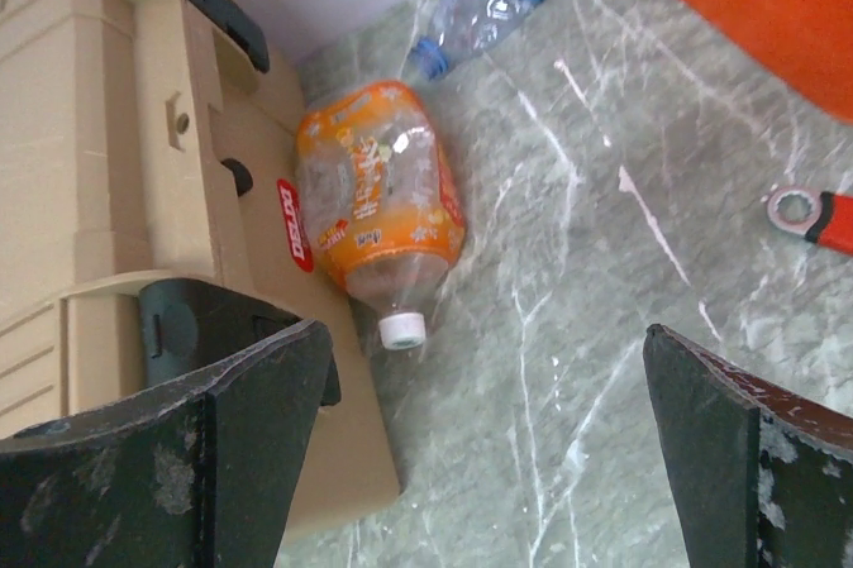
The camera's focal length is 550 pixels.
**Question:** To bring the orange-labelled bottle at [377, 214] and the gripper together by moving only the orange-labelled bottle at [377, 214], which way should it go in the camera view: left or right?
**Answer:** right

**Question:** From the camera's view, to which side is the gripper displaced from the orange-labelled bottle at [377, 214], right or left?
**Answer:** right

